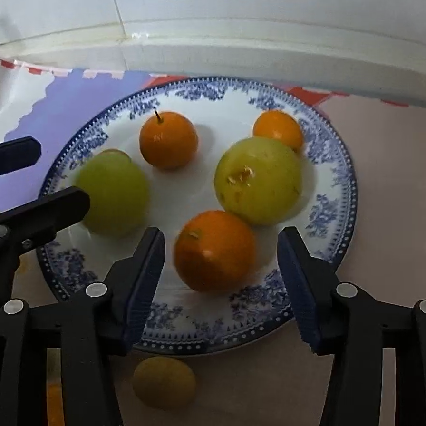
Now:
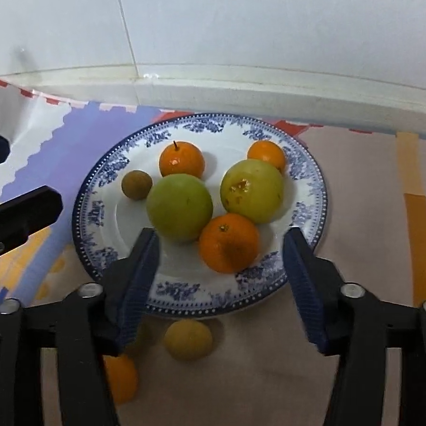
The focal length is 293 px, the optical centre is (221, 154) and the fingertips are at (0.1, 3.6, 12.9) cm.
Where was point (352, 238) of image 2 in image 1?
[386, 244]
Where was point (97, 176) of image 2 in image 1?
[69, 156]
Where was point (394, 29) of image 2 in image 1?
out of view
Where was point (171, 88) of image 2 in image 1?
[163, 48]
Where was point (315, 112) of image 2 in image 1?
[339, 76]
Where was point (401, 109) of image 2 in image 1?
out of view
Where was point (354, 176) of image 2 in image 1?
[389, 161]
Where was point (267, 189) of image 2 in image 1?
[278, 180]
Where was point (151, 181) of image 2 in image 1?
[130, 163]
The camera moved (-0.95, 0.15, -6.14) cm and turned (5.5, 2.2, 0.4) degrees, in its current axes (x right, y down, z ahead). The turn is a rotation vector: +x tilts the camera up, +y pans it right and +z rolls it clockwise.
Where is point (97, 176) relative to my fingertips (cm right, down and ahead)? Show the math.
Same point in image 1: (69, 156)
Lens distortion: too large to triangulate
Depth: about 27.1 cm
Right of the camera: about -12.2 cm
Down from the camera: about 2.1 cm
Offset = (right, down, depth) - fingertips = (-12.2, 2.1, 27.1) - (0.1, 3.6, 12.9) = (-12.3, -1.5, 14.2) cm
Between the fingers? no
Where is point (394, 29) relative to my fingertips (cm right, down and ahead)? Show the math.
Same point in image 1: out of view, so can't triangulate
Depth: about 22.4 cm
Right of the camera: about 16.4 cm
Down from the camera: about -11.9 cm
Offset = (right, down, depth) - fingertips = (16.4, -11.9, 22.4) - (0.1, 3.6, 12.9) = (16.3, -15.5, 9.5) cm
Between the fingers? no
